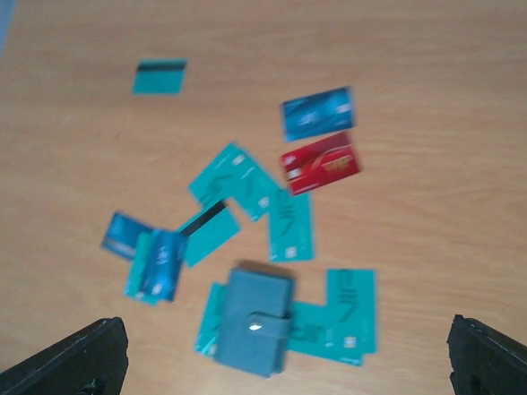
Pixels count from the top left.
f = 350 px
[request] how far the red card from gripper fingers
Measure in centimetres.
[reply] 33.1 centimeters
